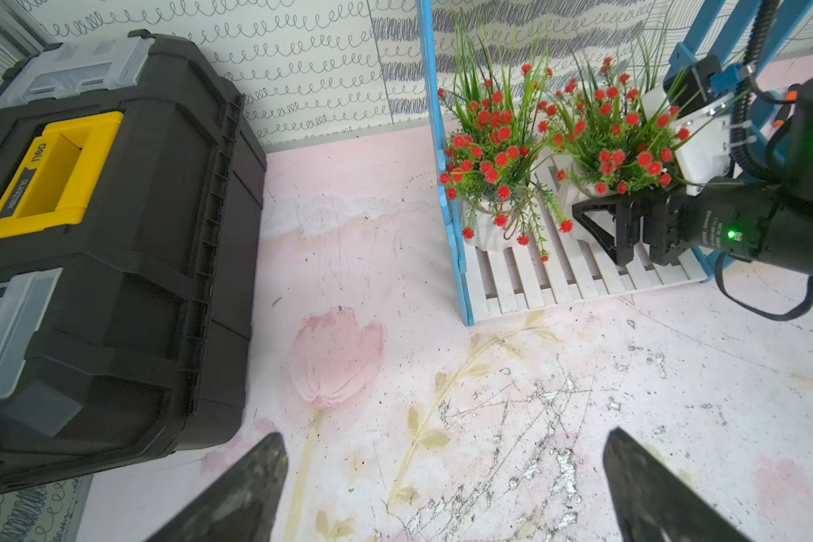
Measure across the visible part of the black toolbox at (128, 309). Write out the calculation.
Real size ≈ 38.1 cm
Edge pixels: (128, 41), (128, 463)
Apparent size = 463 - 41 = 422 px
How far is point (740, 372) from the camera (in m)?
0.332
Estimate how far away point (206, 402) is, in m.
0.277
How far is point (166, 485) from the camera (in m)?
0.314
